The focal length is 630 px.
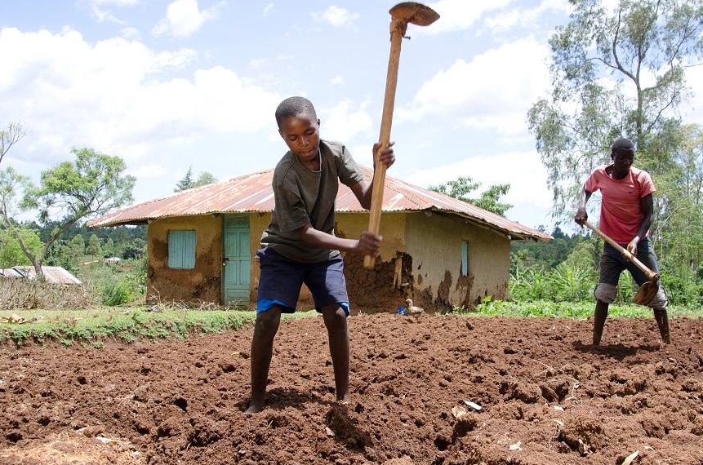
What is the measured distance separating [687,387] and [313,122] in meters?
2.56

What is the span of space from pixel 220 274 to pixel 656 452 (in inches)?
464

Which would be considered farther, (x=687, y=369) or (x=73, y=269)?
(x=73, y=269)

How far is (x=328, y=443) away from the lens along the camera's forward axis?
2975mm

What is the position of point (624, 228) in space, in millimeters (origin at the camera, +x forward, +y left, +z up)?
(5036, -2207, 36)

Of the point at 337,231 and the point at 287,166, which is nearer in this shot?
the point at 287,166

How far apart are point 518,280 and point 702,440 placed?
17656mm

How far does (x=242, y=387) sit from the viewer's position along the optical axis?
12.3 ft

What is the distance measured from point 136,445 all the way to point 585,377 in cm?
258

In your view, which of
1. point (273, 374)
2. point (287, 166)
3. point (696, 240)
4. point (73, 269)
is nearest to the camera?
point (287, 166)

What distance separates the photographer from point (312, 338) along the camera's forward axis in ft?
18.5

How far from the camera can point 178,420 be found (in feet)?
10.7

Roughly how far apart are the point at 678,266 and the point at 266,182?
13.4 meters

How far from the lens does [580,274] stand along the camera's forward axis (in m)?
17.8

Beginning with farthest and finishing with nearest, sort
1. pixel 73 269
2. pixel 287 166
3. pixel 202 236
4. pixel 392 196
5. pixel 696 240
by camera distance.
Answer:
pixel 73 269 > pixel 696 240 > pixel 202 236 > pixel 392 196 > pixel 287 166

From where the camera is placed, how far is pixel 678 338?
5.17 meters

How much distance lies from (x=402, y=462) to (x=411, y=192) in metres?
9.33

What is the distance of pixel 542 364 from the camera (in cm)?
418

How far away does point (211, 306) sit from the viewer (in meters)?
12.6

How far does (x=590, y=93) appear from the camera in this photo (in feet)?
71.9

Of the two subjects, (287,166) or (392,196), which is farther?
(392,196)

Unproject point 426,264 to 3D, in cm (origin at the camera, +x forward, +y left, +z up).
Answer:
(1184, -142, -61)

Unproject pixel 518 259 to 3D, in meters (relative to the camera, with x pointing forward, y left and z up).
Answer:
(28.36, -7.55, -1.24)
